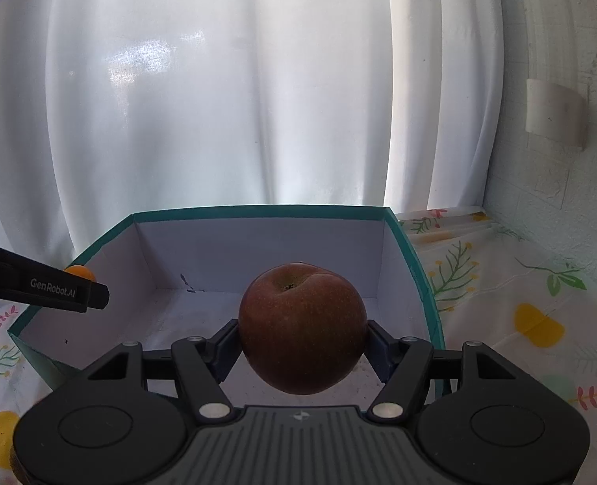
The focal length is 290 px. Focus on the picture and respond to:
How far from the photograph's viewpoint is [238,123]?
1.148ft

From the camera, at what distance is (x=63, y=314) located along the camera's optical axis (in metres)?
0.189

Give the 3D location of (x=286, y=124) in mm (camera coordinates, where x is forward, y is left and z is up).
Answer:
(366, 16, 156)

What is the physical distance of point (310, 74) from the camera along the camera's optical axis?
0.333 meters

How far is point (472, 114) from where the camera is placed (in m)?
0.410

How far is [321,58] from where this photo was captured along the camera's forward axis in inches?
12.69

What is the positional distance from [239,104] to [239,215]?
0.508 feet

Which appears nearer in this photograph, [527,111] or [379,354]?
[379,354]

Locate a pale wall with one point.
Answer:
(553,167)

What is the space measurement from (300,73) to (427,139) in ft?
0.720

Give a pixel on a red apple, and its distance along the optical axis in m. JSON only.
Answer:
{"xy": [302, 329], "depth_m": 0.100}

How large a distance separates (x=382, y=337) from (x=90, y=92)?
0.411 metres

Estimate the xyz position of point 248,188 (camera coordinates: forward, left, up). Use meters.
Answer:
(0.401, 0.070, 0.075)

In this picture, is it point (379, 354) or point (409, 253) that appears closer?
point (379, 354)

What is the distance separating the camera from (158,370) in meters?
0.081

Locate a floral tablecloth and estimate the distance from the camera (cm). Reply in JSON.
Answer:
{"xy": [512, 305], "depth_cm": 27.2}

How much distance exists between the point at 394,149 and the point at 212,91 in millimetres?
268

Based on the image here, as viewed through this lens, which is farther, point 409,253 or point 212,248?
point 212,248

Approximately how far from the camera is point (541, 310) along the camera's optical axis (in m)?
0.256

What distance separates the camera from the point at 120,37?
0.248 meters
